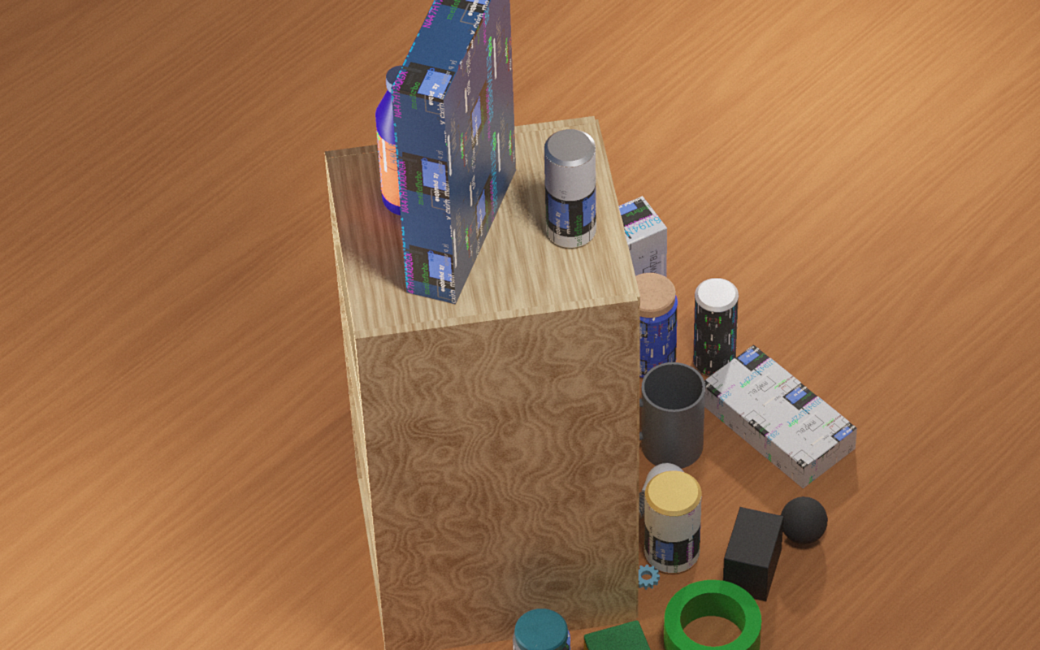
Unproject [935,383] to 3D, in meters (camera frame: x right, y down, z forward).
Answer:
(0.515, 0.073, 4.122)

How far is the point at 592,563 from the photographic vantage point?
3801 millimetres

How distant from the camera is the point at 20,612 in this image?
3934 millimetres

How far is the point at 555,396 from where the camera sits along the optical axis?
355.7cm

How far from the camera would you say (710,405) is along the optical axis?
13.423 ft

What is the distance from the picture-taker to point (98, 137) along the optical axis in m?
4.42

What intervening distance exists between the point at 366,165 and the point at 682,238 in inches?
31.27

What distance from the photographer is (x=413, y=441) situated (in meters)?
3.58

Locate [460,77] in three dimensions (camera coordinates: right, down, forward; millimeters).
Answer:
(-59, -243, 3264)

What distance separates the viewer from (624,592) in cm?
385.6

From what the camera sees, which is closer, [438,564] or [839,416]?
[438,564]

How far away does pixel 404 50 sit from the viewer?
4.51 meters

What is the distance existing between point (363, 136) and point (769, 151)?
0.54 m

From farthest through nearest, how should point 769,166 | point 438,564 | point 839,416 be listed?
point 769,166
point 839,416
point 438,564

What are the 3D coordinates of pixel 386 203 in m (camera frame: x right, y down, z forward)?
(-0.142, -0.129, 3.543)

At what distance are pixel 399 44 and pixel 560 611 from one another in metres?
0.99

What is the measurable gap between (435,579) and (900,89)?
1.08m

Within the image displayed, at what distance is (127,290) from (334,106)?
406 mm

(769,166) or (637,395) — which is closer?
(637,395)

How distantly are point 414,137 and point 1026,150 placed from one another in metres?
1.33

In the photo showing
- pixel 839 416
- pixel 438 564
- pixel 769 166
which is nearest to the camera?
pixel 438 564

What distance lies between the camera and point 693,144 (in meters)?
4.39

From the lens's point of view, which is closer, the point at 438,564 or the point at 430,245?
the point at 430,245
